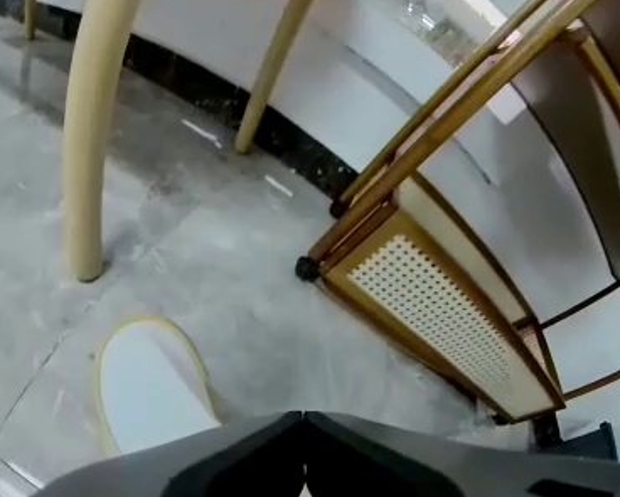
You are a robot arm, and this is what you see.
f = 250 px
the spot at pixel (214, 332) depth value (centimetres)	26.7
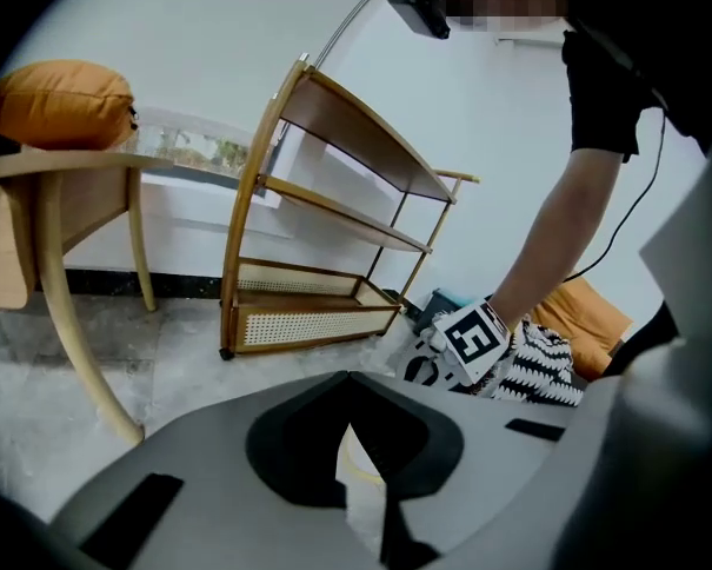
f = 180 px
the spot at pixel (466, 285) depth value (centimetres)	101.9
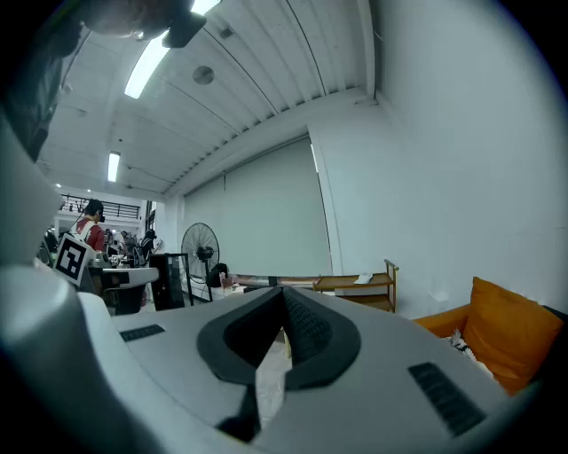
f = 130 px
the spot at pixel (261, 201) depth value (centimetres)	191.4
